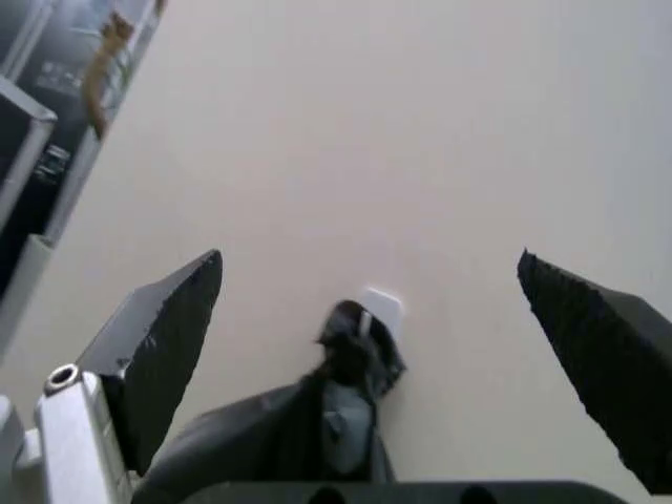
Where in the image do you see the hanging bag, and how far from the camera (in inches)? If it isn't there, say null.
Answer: (342, 393), 12.1 inches
